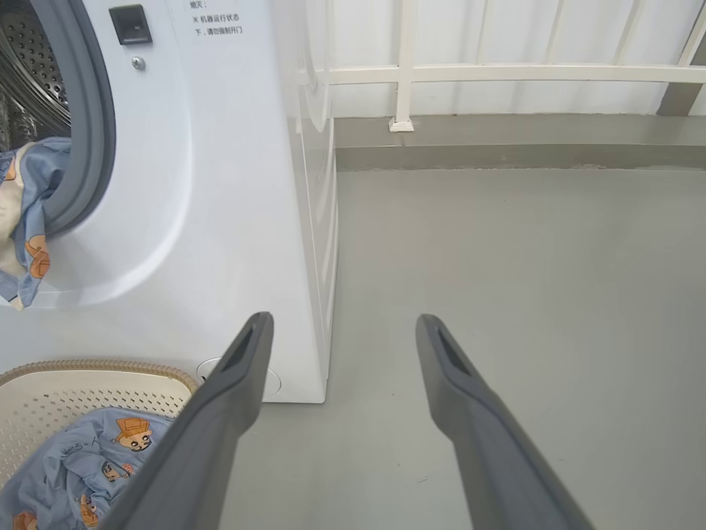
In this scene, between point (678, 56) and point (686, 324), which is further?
point (678, 56)

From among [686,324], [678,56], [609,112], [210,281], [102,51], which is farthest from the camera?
[609,112]

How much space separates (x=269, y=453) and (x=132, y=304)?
10.10 inches

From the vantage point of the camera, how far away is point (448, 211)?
0.86 metres

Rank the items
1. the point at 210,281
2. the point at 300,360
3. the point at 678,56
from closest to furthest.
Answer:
the point at 210,281
the point at 300,360
the point at 678,56

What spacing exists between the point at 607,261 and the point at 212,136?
0.76 metres

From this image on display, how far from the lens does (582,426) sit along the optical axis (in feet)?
1.58

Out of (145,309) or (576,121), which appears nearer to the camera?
(145,309)

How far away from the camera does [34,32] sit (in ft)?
1.56

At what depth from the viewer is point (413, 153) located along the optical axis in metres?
0.98

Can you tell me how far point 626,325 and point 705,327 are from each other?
0.417ft

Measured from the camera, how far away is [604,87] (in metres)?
1.11

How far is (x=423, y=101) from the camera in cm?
113.0

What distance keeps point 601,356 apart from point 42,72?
0.95 metres

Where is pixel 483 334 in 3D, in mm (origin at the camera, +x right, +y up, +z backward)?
(209, -112, -598)

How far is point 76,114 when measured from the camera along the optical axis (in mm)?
249

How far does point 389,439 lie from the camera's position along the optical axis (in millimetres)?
474

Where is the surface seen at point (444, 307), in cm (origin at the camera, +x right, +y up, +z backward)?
(15.8, -7.4, -64.3)

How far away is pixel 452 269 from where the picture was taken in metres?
0.72

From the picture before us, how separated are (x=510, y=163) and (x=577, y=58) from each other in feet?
1.14

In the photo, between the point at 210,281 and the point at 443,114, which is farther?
the point at 443,114

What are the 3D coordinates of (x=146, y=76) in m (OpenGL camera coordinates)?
(-0.139, 0.127, -0.233)

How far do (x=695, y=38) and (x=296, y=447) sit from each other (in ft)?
4.57
